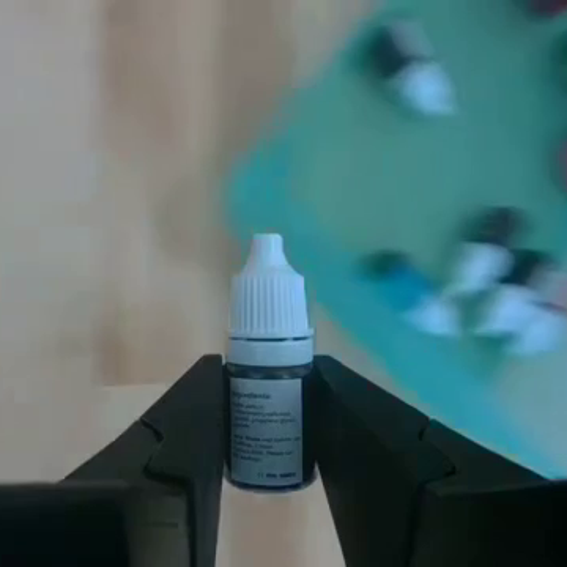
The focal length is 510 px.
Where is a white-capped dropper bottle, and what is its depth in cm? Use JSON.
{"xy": [270, 352], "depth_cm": 9.5}
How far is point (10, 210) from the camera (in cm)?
18.1
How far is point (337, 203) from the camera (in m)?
0.225
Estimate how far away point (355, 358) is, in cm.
22.7
